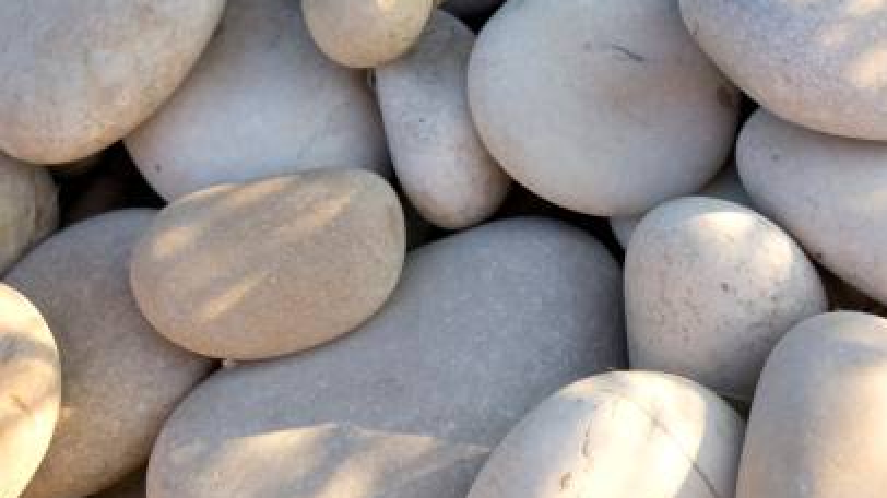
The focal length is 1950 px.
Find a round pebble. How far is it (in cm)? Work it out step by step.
Pixel: (599, 95)
Opposite edges: (486, 25), (717, 167)
Size in pixels = sqrt((717 - 486)^2 + (167 - 25)^2) = 271 px
Actual size ≈ 6.1 cm
Distance = focal length * actual size / size in pixels = 1950 * 6.1 / 271 = 43.9 cm
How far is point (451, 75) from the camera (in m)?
0.459
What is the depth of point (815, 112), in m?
0.407
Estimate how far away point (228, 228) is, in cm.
43.0
